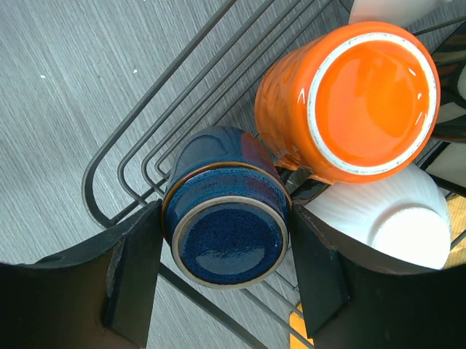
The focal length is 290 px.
[request] Tell me how wide the blue cup is. (Unit: centimeters) Reply in plain English.
[reply] The true width of the blue cup is 5.7 cm.
[request] How long is the blue cup from one end to the other, in centimeters? Reply in plain English.
[reply] Tip to tip, the blue cup measures about 8.8 cm.
[request] How far back from the lens is the orange mug, in centimeters? Reply in plain English.
[reply] The camera depth at the orange mug is 14.0 cm.
[request] Give me the depth of the dish rack. (Unit: centimeters) Reply in plain English.
[reply] The z-distance from the camera to the dish rack is 23.4 cm.
